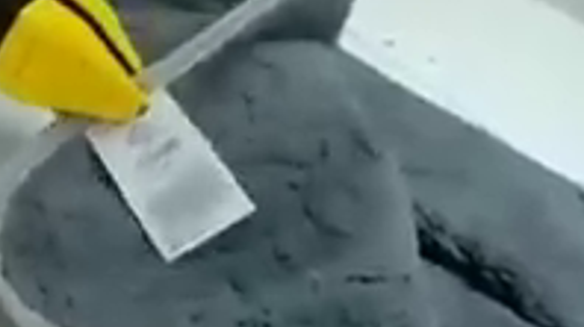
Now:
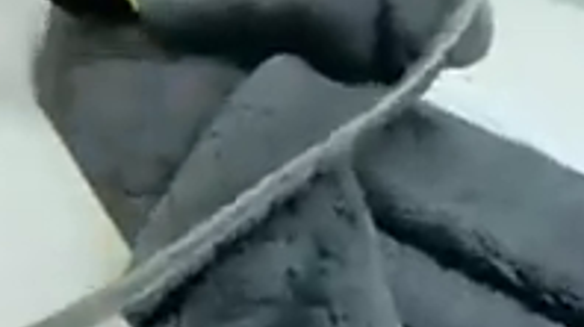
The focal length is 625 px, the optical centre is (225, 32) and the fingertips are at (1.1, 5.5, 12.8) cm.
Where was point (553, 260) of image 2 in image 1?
[496, 240]
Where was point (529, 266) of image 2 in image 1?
[472, 243]
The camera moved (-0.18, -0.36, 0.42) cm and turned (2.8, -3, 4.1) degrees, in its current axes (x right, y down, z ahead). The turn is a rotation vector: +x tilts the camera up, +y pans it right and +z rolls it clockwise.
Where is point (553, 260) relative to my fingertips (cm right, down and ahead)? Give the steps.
Same point in image 1: (496, 240)
Lens distortion: too large to triangulate
Depth ≈ 18.6 cm
Right of the camera ≈ 11.4 cm
Down from the camera ≈ 8.0 cm
From the fingertips = (right, down, depth) - fingertips = (11.4, 8.0, 18.6) - (1.1, 5.5, 12.8) = (10.3, 2.5, 5.8) cm
Is that point where the fingertips would close? no
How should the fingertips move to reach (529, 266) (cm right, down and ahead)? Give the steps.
Same point in image 1: (472, 243)
Lens distortion: too large to triangulate
Depth ≈ 18.2 cm
Right of the camera ≈ 10.2 cm
Down from the camera ≈ 7.9 cm
From the fingertips = (right, down, depth) - fingertips = (10.2, 7.9, 18.2) - (1.1, 5.5, 12.8) = (9.1, 2.4, 5.4) cm
Is that point where the fingertips would close? no
